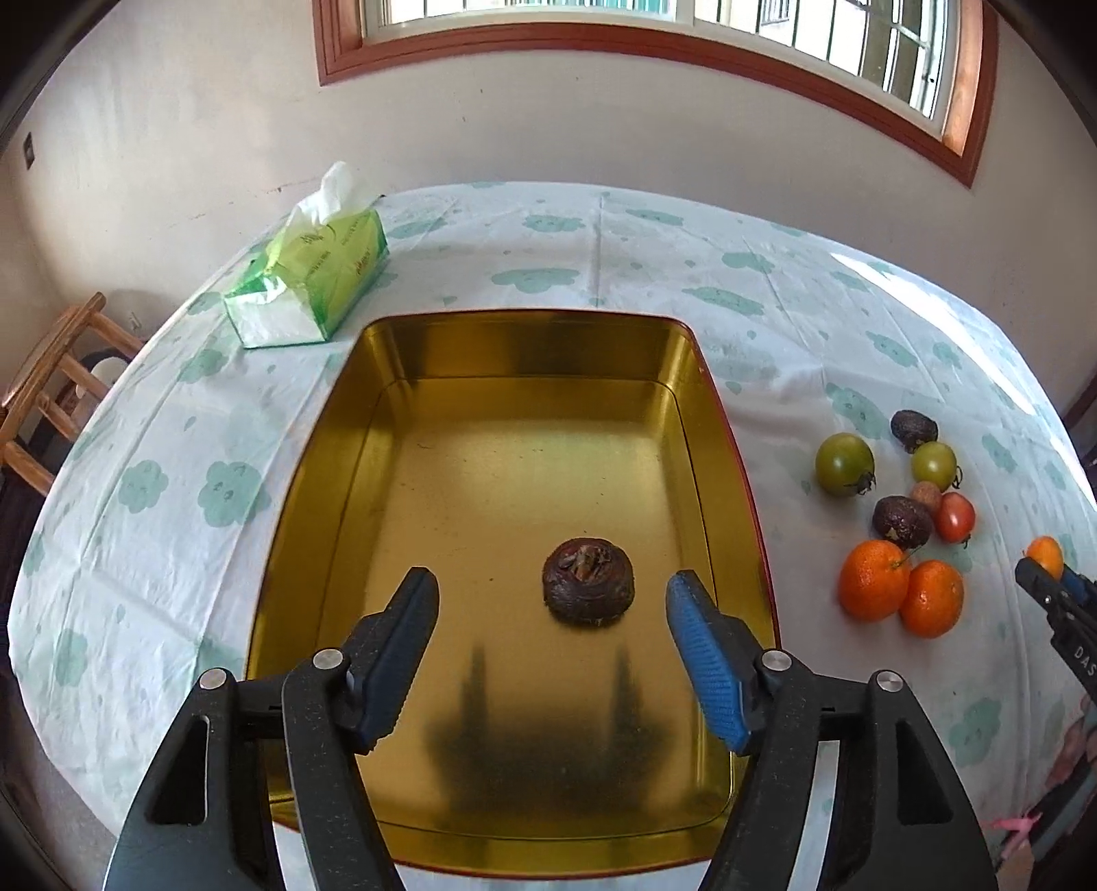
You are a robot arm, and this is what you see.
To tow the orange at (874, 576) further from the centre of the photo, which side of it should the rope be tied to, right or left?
Right
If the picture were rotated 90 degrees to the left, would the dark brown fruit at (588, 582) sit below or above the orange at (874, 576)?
Below
